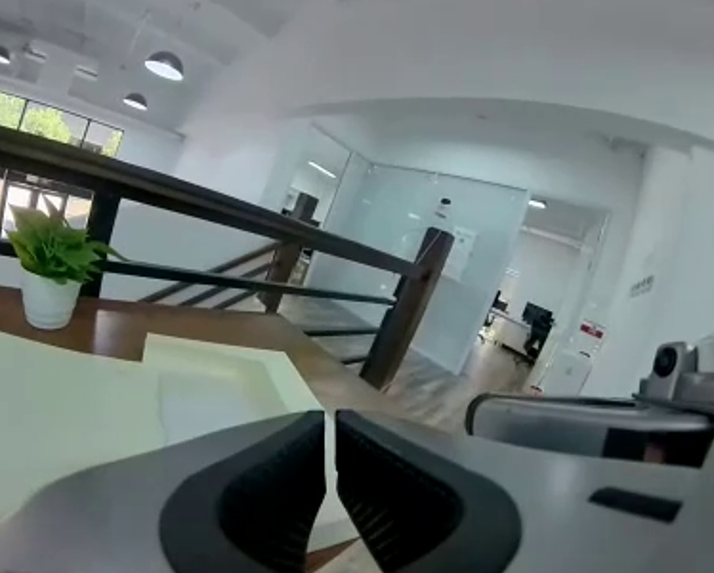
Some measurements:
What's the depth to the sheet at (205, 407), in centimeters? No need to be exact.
Its depth is about 36 cm.
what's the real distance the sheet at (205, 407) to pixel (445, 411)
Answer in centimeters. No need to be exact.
Estimated: 242 cm.
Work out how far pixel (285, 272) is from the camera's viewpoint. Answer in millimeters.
Estimated at 2671 mm.
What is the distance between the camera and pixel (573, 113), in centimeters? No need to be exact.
131 cm or so.
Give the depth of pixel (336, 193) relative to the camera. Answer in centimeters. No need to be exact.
Roughly 433 cm.
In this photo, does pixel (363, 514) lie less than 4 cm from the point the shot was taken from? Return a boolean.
false
